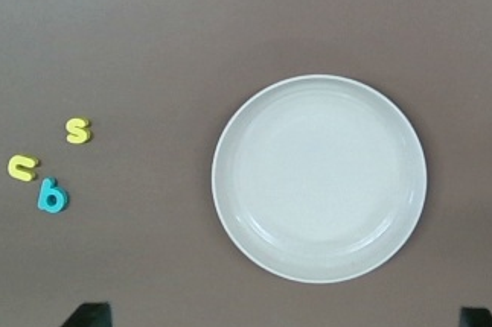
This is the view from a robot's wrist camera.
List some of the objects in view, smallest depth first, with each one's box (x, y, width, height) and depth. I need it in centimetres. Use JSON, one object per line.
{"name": "white plate", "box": [212, 75, 215, 208], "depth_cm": 56.6}
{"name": "yellow letter c", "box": [8, 155, 32, 28], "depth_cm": 57.1}
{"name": "blue letter", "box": [38, 178, 31, 36], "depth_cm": 57.8}

